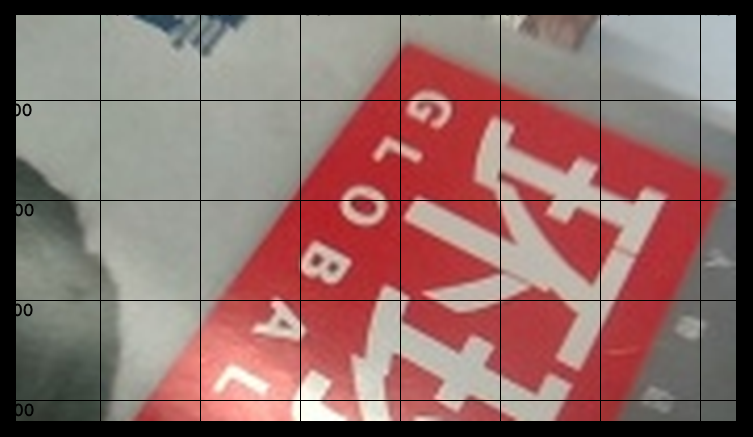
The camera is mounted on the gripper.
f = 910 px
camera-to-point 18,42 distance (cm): 13.6
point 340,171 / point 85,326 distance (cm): 4.1
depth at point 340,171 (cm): 12.8
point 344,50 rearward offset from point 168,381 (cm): 3.2
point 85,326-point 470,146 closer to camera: point 85,326
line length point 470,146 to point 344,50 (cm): 2.5
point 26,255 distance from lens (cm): 11.6
